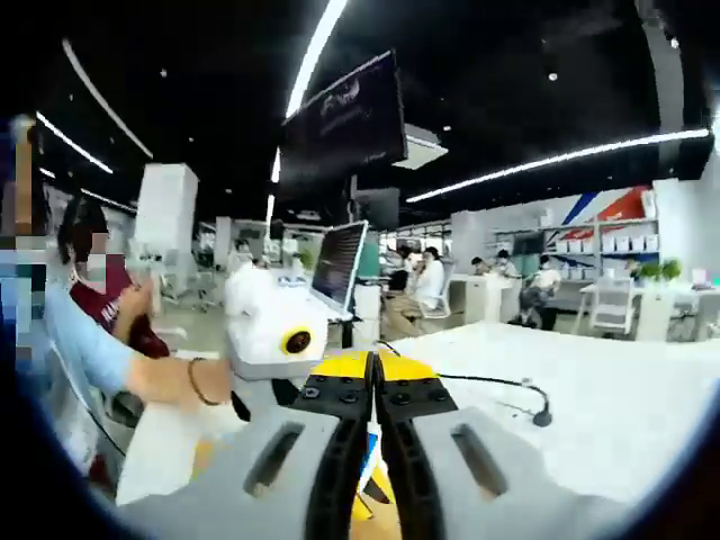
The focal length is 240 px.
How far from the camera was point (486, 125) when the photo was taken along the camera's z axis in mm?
2658

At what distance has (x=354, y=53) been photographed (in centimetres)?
175.8

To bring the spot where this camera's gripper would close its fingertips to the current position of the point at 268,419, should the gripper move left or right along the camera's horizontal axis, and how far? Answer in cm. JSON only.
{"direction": "left", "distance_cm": 4.0}

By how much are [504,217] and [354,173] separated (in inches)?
217.97

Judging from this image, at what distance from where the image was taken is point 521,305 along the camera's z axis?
10.579ft

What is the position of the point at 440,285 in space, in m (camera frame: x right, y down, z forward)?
(0.768, 0.379, 2.515)

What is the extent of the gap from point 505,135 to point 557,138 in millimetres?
876

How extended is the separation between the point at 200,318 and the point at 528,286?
532.1 centimetres

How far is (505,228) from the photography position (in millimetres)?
5007

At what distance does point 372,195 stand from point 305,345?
196.4 centimetres

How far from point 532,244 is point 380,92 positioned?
3.78 meters

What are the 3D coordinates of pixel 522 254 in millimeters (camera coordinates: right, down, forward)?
(2484, 70, 3323)

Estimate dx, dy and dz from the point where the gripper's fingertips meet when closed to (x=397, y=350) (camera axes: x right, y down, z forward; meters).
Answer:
(0.071, 0.244, 0.538)

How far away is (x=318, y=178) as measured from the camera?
2.371 ft

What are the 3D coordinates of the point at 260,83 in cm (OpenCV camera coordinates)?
(-129.2, -196.4, 207.7)

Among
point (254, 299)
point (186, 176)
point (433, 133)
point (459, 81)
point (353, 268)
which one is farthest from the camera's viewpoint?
point (186, 176)

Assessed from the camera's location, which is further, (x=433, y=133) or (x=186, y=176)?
(x=186, y=176)

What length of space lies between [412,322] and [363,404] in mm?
2467

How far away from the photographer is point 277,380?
0.484ft

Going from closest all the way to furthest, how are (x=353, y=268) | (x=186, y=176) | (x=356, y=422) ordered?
(x=356, y=422) < (x=353, y=268) < (x=186, y=176)

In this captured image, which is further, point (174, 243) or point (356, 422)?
point (174, 243)

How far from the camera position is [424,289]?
253.0 centimetres

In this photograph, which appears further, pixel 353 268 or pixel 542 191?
pixel 542 191

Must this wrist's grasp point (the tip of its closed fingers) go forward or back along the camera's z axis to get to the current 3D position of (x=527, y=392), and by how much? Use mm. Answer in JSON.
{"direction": "forward", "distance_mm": 217}

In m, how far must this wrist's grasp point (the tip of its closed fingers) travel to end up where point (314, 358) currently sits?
0.07

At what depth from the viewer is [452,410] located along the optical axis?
57 millimetres

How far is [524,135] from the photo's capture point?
2.62 m
